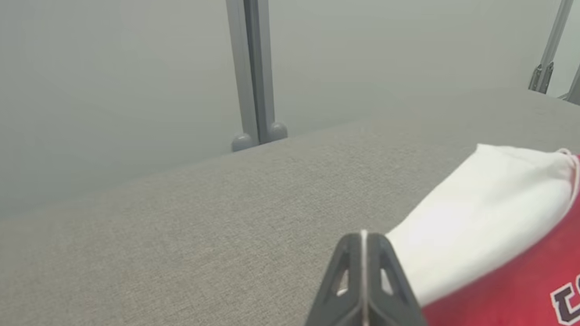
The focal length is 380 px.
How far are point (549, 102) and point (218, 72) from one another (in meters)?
0.513

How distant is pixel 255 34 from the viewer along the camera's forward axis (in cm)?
68.0

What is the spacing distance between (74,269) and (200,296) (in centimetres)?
9.1

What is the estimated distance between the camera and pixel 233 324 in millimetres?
214

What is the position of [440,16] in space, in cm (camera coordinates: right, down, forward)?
(33.6, -33.0, 85.8)

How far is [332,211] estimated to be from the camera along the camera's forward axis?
298mm

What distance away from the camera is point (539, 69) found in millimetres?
1158

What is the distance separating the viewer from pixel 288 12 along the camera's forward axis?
69.2 cm

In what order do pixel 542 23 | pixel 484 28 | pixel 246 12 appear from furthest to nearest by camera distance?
1. pixel 542 23
2. pixel 484 28
3. pixel 246 12

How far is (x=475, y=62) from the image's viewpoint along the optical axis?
989mm

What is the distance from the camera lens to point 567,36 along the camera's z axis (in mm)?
1103

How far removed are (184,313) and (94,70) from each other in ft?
1.483

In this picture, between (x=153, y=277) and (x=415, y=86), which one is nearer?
(x=153, y=277)

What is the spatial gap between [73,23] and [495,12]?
89.5 cm

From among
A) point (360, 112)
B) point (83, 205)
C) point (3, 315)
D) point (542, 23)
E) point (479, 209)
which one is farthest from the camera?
point (542, 23)

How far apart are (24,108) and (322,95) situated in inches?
18.32

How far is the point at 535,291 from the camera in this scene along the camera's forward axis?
0.682 feet

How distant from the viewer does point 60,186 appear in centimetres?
61.3

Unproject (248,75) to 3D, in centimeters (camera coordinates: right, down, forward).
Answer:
(-6.3, -14.5, 70.2)

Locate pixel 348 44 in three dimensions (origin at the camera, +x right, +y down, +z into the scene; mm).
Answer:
(116, -229, 774)

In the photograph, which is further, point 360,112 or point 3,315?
point 360,112

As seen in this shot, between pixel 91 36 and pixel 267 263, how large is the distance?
1.460 feet

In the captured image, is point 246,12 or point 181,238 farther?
point 246,12
